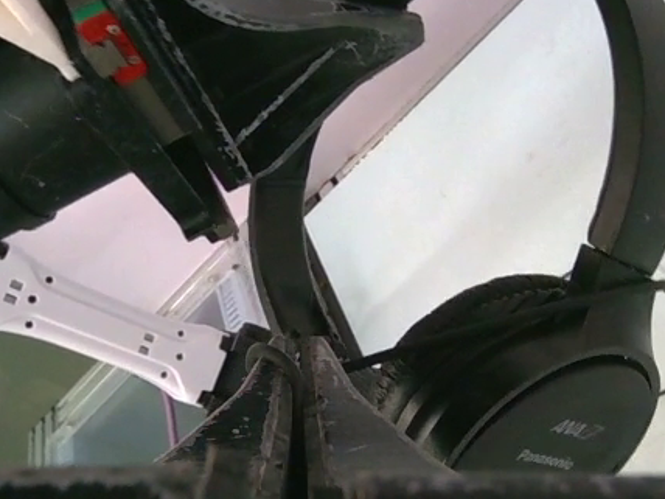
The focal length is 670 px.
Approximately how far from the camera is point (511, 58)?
682 millimetres

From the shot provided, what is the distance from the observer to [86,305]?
1.610ft

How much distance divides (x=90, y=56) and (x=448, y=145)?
581 mm

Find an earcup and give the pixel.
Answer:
[538, 375]

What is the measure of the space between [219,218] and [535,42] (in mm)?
550

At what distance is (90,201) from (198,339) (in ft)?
1.111

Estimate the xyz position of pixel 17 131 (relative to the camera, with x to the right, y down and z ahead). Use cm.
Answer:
(-8.1, -3.0, 16.9)

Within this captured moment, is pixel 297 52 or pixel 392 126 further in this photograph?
pixel 392 126

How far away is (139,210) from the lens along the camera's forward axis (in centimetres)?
82.2

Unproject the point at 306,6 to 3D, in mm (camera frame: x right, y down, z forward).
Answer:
(-8, -70, 195)

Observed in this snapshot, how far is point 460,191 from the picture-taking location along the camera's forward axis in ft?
2.147

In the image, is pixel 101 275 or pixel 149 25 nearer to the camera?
pixel 149 25

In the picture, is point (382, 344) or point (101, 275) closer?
point (382, 344)

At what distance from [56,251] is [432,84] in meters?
0.500

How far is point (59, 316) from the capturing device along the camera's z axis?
1.568 feet

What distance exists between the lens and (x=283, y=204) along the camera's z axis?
24.8cm

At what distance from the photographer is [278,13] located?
185 mm

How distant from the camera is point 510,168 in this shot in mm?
624
